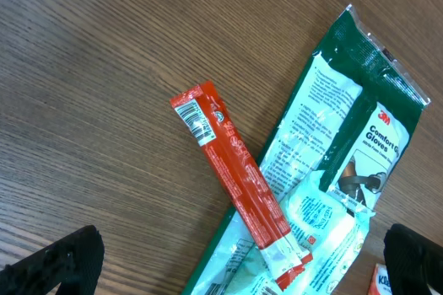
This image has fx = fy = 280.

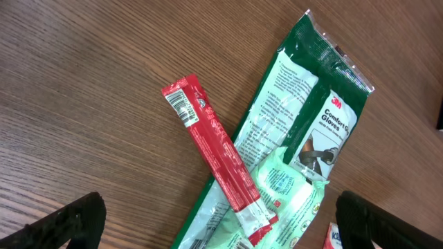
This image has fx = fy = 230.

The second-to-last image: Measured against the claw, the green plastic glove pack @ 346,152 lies right.
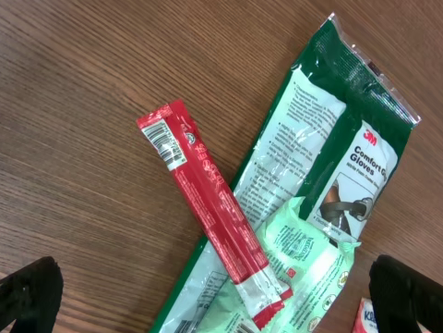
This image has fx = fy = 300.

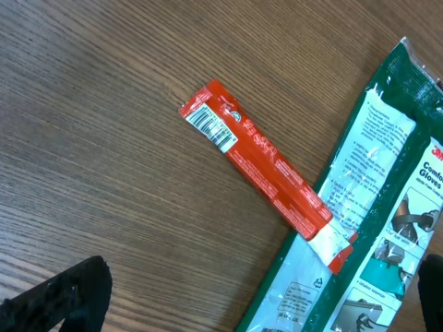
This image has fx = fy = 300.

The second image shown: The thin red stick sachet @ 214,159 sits 189 millimetres from the camera.
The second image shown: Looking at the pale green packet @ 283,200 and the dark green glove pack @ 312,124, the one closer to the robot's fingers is the pale green packet.
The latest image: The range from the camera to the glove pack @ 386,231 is 239 millimetres.
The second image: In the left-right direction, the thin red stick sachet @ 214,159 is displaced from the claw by 5 millimetres left.
